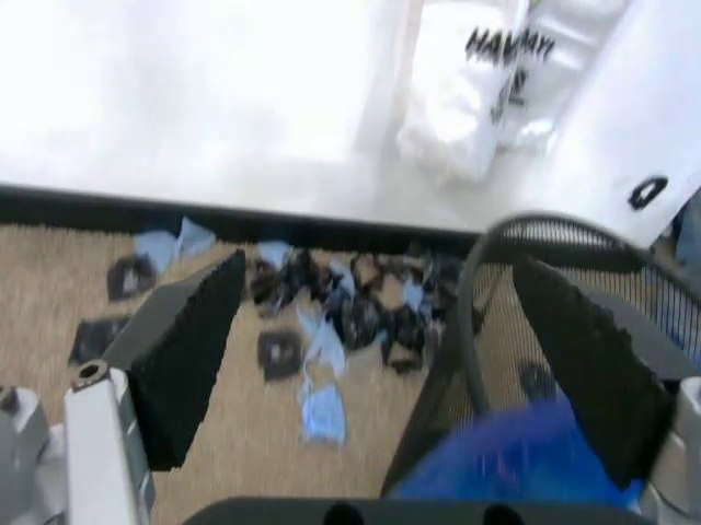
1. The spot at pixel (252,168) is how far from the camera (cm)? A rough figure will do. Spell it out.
forty-nine centimetres
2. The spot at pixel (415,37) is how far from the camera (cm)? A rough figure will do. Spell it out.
forty centimetres
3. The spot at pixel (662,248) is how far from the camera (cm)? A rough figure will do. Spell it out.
seventy-two centimetres
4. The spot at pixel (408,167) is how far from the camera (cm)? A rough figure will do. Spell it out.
fifty-three centimetres
